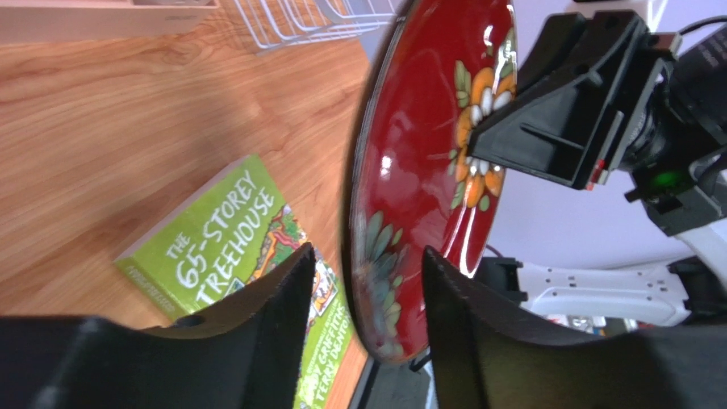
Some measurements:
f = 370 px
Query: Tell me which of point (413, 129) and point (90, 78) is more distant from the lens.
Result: point (90, 78)
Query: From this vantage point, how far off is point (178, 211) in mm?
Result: approx. 249mm
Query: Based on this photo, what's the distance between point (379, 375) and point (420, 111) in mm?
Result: approx. 368mm
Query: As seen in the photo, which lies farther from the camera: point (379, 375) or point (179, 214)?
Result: point (379, 375)
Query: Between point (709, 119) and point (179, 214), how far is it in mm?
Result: approx. 350mm
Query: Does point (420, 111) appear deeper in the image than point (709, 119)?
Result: no
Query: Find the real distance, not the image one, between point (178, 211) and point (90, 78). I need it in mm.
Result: approx. 104mm
